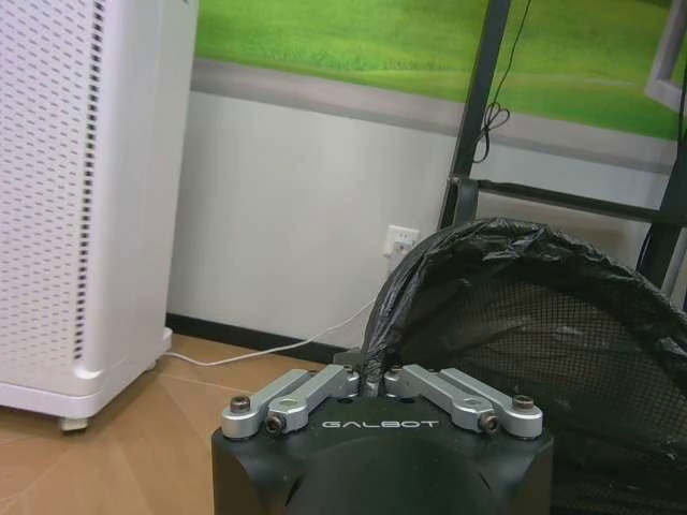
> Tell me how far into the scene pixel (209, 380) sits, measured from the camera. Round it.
1.03 m.
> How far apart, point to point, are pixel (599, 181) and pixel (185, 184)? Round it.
1.10 m.
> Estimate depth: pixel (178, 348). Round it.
1.15 m.
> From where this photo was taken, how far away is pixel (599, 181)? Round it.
1.08 m.
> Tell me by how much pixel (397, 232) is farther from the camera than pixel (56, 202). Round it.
0.49 m.
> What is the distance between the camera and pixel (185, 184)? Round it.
1.16 m.
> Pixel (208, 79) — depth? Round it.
1.10 m.
